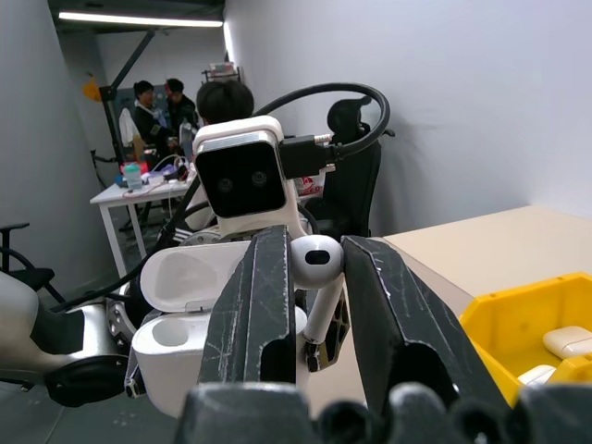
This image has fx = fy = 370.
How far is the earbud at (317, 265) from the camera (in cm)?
10.5
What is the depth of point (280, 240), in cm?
8.6
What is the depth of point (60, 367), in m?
0.263
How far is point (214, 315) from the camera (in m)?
0.064
